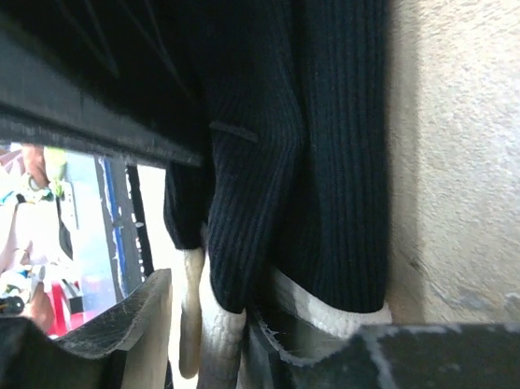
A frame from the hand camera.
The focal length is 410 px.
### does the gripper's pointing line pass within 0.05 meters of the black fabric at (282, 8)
Nope

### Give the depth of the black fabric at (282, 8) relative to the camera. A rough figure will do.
The black fabric at (282, 8) sits 0.09 meters from the camera.

